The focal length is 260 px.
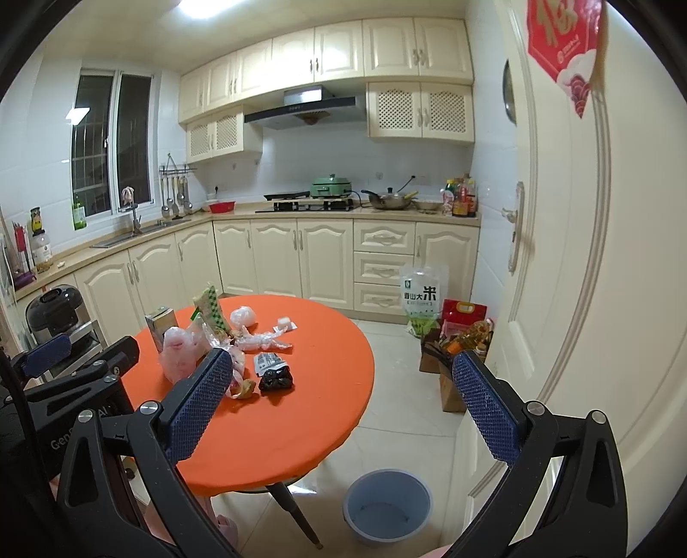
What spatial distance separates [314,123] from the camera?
6.498 feet

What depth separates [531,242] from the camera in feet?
1.647

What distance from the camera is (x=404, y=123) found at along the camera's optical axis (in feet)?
5.289

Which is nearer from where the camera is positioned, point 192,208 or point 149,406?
point 149,406

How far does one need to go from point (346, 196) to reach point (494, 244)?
111.9 cm

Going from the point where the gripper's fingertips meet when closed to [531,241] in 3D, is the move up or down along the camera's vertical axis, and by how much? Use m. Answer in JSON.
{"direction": "up", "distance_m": 0.122}

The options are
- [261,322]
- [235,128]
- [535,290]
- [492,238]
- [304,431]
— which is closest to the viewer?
[304,431]

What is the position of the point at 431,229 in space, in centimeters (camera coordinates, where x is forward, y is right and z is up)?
(159.1, 56.7, 30.1)

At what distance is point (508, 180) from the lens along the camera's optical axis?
0.926 m

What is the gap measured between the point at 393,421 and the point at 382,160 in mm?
1896

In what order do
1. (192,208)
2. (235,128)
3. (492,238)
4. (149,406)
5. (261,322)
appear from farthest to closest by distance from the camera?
(192,208) → (235,128) → (492,238) → (261,322) → (149,406)

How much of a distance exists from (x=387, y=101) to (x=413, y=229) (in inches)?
38.01

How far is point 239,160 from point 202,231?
0.939 metres

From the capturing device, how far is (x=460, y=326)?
1.290m

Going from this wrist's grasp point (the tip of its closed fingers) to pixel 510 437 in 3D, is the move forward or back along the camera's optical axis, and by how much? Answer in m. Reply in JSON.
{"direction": "back", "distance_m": 0.069}

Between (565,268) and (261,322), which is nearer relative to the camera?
(565,268)

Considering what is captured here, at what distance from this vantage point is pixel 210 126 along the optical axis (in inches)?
79.73

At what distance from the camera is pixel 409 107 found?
1.557m

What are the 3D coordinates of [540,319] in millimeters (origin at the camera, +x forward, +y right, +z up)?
(424, 405, -87)

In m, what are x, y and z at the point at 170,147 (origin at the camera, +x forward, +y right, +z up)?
(1.960, -1.663, 1.261)

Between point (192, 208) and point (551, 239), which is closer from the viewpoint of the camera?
point (551, 239)

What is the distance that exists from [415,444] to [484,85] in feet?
6.220

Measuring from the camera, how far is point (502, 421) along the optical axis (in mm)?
66

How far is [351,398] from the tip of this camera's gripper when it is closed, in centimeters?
29.3

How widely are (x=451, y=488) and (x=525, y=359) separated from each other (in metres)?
0.681

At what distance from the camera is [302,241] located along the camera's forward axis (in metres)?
1.889

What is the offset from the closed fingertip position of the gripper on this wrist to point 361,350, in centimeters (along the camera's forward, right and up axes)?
(37.2, 3.8, -10.6)
